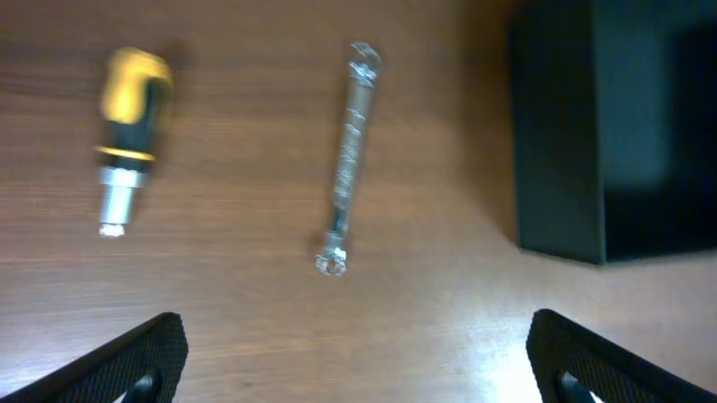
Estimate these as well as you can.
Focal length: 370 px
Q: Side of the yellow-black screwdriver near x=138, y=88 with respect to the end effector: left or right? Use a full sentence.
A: To reach the yellow-black screwdriver, the hand has to go left.
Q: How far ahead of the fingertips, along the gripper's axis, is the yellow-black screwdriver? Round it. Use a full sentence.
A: Depth-wise, along the approach, the yellow-black screwdriver lies in front of the fingers by 16 cm.
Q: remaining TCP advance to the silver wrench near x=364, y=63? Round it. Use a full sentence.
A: Only counting the approach direction, the silver wrench is forward of the fingertip plane by 22 cm.
